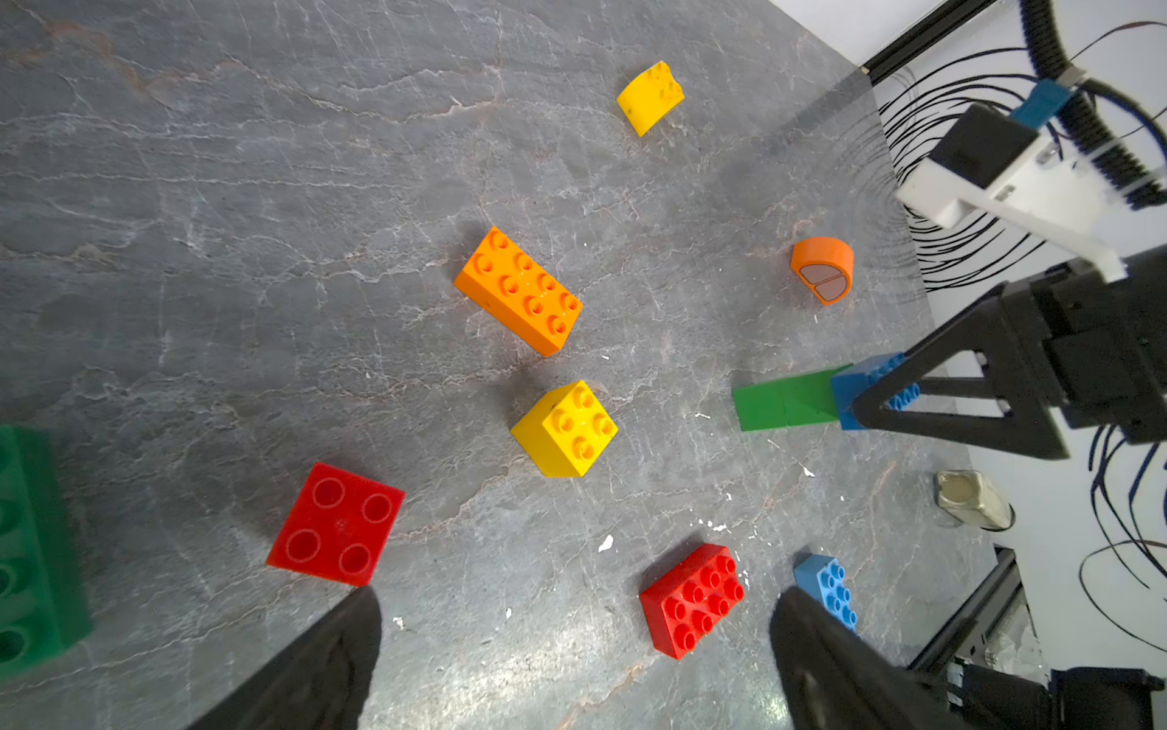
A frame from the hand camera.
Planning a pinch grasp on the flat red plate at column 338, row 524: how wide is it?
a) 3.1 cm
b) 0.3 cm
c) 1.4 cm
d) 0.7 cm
a
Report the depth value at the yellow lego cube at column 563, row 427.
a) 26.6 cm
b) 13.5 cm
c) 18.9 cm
c
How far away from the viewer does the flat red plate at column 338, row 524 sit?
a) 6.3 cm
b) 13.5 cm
b
